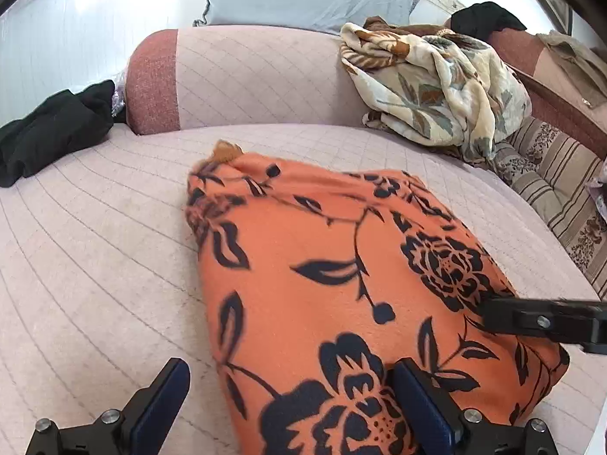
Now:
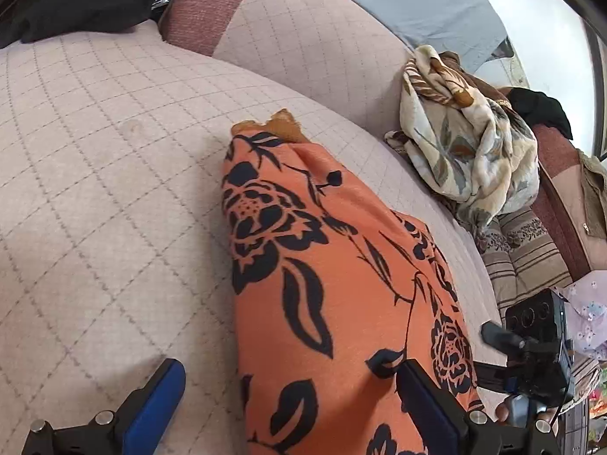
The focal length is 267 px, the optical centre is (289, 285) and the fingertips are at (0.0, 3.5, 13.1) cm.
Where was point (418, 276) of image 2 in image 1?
[373, 207]
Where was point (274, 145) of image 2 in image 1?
[214, 168]
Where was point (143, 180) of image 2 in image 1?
[139, 233]
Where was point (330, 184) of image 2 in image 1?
[271, 176]
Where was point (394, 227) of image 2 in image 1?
[346, 184]
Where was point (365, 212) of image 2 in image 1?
[311, 184]
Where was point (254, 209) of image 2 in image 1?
[199, 212]
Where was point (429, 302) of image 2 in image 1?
[392, 223]
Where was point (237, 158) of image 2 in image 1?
[191, 190]
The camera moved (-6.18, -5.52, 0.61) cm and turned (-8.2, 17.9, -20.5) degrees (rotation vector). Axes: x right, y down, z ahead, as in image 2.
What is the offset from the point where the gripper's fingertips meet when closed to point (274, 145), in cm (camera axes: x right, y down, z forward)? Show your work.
Match in image 1: (214, 168)
Lens distortion: significant, but it mostly cancels in the depth
Corrected for the turn = (214, 168) rotated by (8.2, -17.9, 20.5) degrees = (170, 59)
Disparity in x = 170 − 274 = -104 px
Pixels from centre = 170 − 289 = -119 px
Depth = (focal length × move right − pixels from centre × move ahead) / disparity = (267 × (-6.18) − (-119) × 0.61) / (-104) = (-1650.06 − (-72.59)) / (-104) = -1577.47 / (-104) = 15.2 cm
Right of the camera ≈ -1.0 cm
Down from the camera ≈ -8.9 cm
Offset = (right, down, depth) − fingertips = (-1.0, -8.9, 15.2) − (0.0, 3.5, 13.1) = (-1.0, -12.4, 2.1) cm
Between the fingers? no
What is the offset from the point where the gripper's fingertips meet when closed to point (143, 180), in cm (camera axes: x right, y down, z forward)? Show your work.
Match in image 1: (139, 233)
Lens distortion: significant, but it mostly cancels in the depth
Corrected for the turn = (139, 233) rotated by (8.2, -17.9, 20.5) degrees = (36, 86)
Disparity in x = 36 − 143 = -107 px
Pixels from centre = 36 − 289 = -253 px
Depth = (focal length × move right − pixels from centre × move ahead) / disparity = (267 × (-6.18) − (-253) × 0.61) / (-107) = (-1650.06 − (-154.33)) / (-107) = -1495.73 / (-107) = 14.0 cm
Right of the camera ≈ -9.2 cm
Down from the camera ≈ -6.7 cm
Offset = (right, down, depth) − fingertips = (-9.2, -6.7, 14.0) − (0.0, 3.5, 13.1) = (-9.2, -10.2, 0.9) cm
Between the fingers? no
